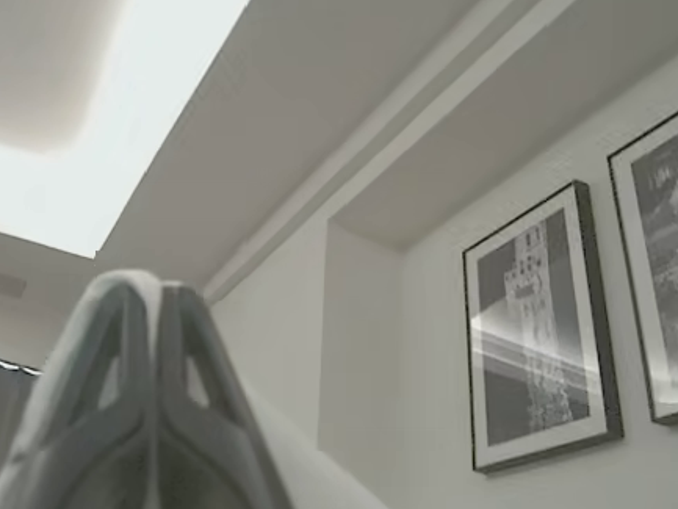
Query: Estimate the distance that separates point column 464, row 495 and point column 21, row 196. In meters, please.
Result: 2.03 meters
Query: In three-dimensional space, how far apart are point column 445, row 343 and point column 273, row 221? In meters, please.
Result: 0.82 meters
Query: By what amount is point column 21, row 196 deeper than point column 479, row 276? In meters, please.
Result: 0.82 meters
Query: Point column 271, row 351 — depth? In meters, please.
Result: 2.55 meters
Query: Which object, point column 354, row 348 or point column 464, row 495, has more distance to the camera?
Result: point column 354, row 348
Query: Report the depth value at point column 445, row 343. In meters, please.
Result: 2.23 meters
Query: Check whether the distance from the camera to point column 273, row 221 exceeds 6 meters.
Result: no
